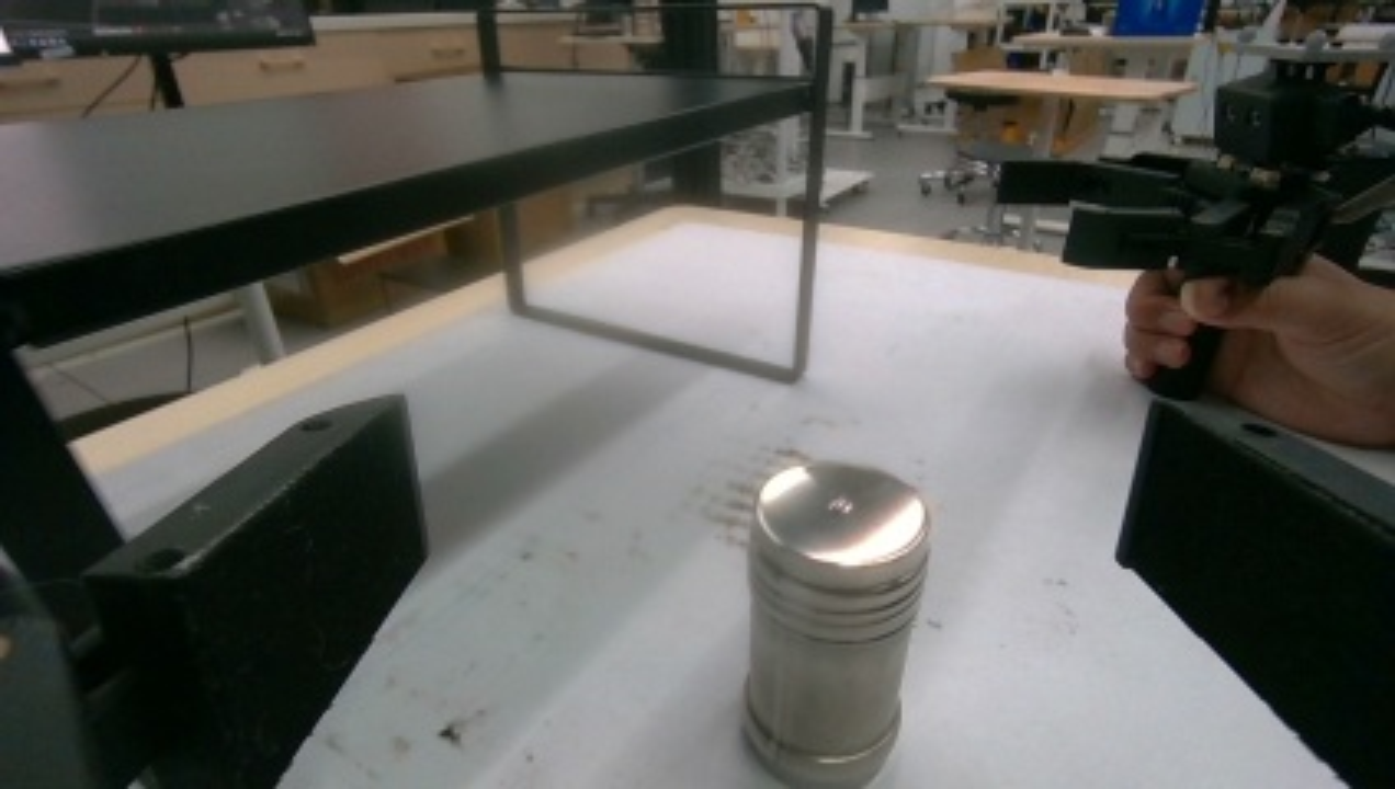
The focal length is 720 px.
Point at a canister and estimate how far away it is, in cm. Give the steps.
Position in the image: (834, 619)
Edge pixels: (753, 623), (914, 626)
Apparent span = √((914 − 753)² + (626 − 623)²) = 161 px
True span ≈ 3.7 cm
Distance = focal length × true span / apparent span = 720 × 3.7 / 161 = 16.5 cm
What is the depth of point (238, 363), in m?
1.976
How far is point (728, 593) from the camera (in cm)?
25.0
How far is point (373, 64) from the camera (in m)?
2.421
